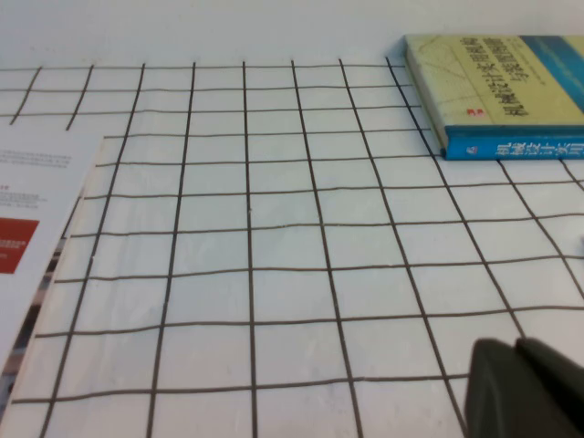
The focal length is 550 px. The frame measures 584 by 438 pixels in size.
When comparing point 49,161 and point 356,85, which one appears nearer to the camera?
point 49,161

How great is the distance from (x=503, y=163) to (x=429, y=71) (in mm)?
119

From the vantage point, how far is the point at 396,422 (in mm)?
269

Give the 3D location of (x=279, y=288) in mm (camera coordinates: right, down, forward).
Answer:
(-6, 35, 330)

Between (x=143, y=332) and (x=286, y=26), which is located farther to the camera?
(x=286, y=26)

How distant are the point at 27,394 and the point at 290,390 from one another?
0.422 feet

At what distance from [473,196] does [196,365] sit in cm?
23.2

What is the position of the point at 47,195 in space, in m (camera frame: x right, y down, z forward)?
(-0.168, -0.024, 0.387)

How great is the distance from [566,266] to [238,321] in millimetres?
207

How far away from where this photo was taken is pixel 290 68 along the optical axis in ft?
1.803

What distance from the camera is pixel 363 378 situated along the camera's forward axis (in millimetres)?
286

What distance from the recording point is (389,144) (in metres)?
0.452

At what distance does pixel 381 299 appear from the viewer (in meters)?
0.326

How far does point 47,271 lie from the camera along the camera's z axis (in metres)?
0.334

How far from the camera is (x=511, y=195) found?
402 mm

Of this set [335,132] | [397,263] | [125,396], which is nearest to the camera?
[125,396]

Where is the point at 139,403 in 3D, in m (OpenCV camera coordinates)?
(-0.073, 0.084, 0.271)

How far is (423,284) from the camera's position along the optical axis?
1.104 ft

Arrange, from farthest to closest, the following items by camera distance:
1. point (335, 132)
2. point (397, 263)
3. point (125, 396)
point (335, 132) → point (397, 263) → point (125, 396)

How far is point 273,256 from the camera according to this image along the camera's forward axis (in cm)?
35.1

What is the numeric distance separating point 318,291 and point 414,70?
286 mm

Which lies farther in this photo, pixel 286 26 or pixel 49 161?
pixel 286 26

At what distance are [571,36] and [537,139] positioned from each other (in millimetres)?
212
